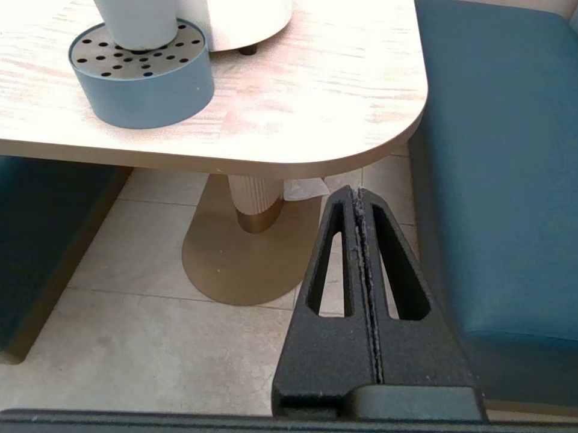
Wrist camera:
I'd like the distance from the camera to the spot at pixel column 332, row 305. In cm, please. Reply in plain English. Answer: The spot at pixel column 332, row 305 is at a depth of 104.0cm.
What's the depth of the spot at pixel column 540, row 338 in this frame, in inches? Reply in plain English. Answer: Along the camera's viewing axis, the spot at pixel column 540, row 338 is 21.5in out.
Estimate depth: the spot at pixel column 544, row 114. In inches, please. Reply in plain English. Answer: The distance between the lens and the spot at pixel column 544, row 114 is 32.2in.
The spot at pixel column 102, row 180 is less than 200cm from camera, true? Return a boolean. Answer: True
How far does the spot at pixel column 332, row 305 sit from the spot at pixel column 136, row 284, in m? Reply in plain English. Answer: Between the spot at pixel column 136, row 284 and the spot at pixel column 332, row 305, the distance is 0.528m.
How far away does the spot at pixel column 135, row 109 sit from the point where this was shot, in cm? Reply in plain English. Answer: Relative to the camera, the spot at pixel column 135, row 109 sits at a depth of 35.0cm.
